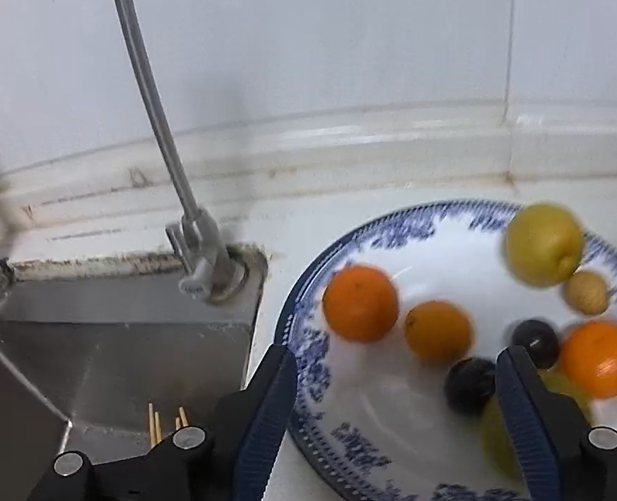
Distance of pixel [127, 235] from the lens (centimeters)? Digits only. 35.2
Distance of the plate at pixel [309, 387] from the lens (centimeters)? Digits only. 20.4
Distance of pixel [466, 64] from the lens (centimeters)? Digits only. 26.9
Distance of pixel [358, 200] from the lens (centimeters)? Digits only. 32.4
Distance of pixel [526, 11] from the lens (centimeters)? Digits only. 23.4
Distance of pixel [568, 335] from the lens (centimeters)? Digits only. 19.8
